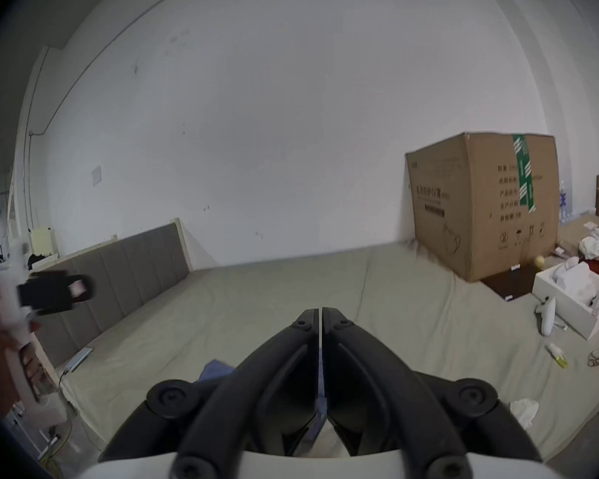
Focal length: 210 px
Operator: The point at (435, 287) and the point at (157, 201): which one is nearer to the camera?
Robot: The point at (435, 287)
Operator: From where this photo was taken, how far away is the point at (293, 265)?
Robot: Approximately 112.9cm
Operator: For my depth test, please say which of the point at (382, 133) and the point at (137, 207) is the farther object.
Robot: The point at (137, 207)
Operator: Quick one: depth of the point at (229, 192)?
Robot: Approximately 124.0cm
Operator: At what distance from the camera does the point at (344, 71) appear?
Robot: Approximately 92.7cm
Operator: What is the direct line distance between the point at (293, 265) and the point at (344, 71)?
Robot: Approximately 114.7cm
